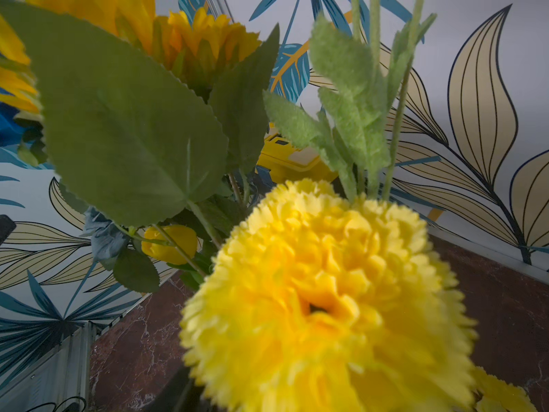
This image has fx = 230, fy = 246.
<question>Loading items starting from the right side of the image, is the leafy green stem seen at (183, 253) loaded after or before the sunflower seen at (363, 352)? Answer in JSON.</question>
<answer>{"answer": "after"}</answer>
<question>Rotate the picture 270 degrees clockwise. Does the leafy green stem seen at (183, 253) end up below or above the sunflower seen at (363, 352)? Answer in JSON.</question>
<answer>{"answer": "below"}</answer>
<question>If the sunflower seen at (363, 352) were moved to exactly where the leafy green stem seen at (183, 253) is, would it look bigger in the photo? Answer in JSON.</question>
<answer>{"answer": "no"}</answer>
